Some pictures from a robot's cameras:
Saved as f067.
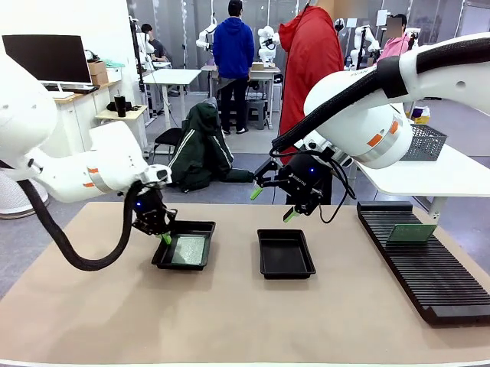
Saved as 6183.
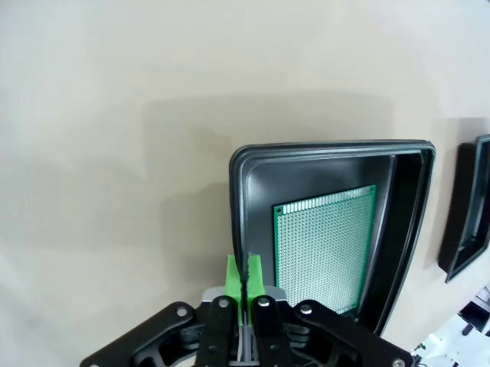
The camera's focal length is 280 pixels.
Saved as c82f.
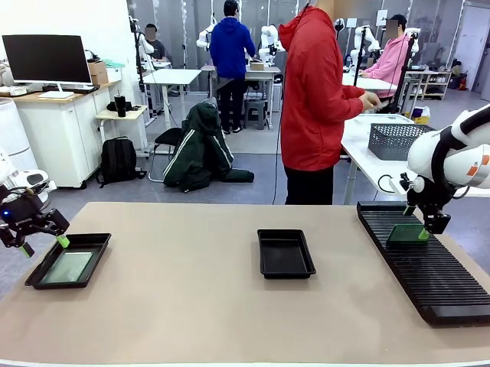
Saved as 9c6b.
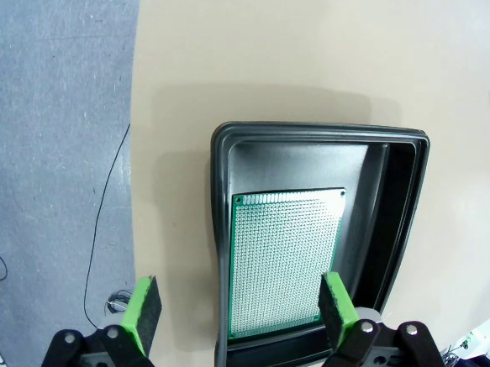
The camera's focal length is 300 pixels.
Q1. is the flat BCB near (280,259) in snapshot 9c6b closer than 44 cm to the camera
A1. yes

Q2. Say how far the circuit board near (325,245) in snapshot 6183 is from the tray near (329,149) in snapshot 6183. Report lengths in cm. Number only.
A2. 7.9

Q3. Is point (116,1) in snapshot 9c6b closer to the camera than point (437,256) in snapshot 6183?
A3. no

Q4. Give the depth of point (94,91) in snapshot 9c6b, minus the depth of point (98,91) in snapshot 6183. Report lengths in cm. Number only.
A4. 75.0

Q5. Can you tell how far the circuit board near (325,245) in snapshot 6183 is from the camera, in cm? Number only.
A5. 17.3

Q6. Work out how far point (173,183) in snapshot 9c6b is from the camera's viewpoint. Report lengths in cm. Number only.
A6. 16.5

